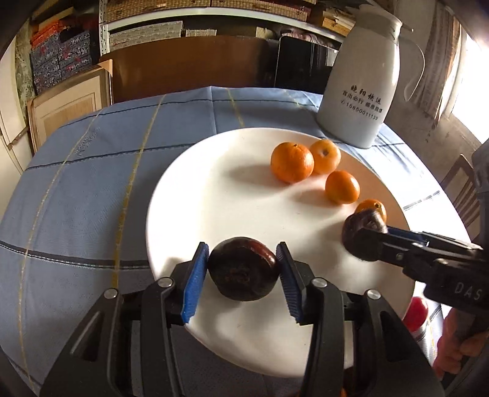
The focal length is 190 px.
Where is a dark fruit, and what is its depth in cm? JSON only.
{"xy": [243, 269], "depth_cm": 9.9}
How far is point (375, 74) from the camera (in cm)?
20.2
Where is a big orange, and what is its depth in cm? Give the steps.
Position in the image: (291, 160)
Endpoints: (292, 142), (292, 183)
Size in the image = 183 - 142 = 41 px
Physical size ≈ 4.2 cm
Depth = focal length × physical size / size in the image = 190 × 4.2 / 41 = 19.5 cm
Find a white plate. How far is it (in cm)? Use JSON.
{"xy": [219, 192], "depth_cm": 18.3}
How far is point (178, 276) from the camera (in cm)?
8.3
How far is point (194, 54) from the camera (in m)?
0.71
